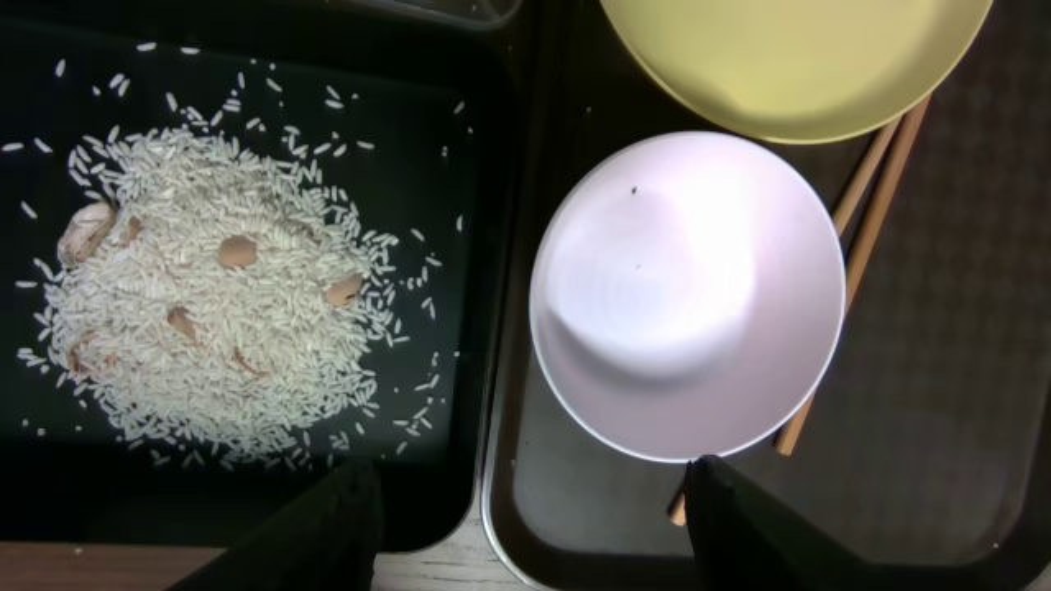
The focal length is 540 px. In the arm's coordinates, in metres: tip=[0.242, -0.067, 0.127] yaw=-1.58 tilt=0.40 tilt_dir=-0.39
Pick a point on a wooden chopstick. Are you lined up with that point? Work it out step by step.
Wooden chopstick: pixel (913, 117)
Where the gripper would land: (480, 355)
Error right in the picture ≈ 0.199 m
Error up in the picture ≈ 0.106 m
Picture right, in the arm's axes = (cos(yaw), sin(yaw)) = (cos(-1.58), sin(-1.58)) = (-0.009, -1.000)
Picture up, in the arm's axes = (-sin(yaw), cos(yaw)) = (1.000, -0.009)
Move = error right · picture right + error up · picture up = 0.199 · (-0.009, -1.000) + 0.106 · (1.000, -0.009) = (0.104, -0.200) m
New position = tip + move = (0.242, -0.067) + (0.104, -0.200) = (0.346, -0.267) m
Distance to move = √(0.104² + (-0.200)²) = 0.225 m
Lined up (within 0.02 m)? 0.225 ≥ 0.02, so no
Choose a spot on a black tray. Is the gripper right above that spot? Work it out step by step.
Black tray: pixel (913, 473)
Where the gripper would land: (480, 355)
Error right in the picture ≈ 0.219 m
Error up in the picture ≈ -0.067 m
Picture right, in the arm's axes = (cos(yaw), sin(yaw)) = (cos(-1.58), sin(-1.58)) = (-0.009, -1.000)
Picture up, in the arm's axes = (-sin(yaw), cos(yaw)) = (1.000, -0.009)
Move = error right · picture right + error up · picture up = 0.219 · (-0.009, -1.000) + (-0.067) · (1.000, -0.009) = (-0.069, -0.218) m
New position = tip + move = (0.242, -0.067) + (-0.069, -0.218) = (0.173, -0.285) m
Distance to move = √((-0.069)² + (-0.218)²) = 0.229 m
Lined up (within 0.02 m)? 0.229 ≥ 0.02, so no
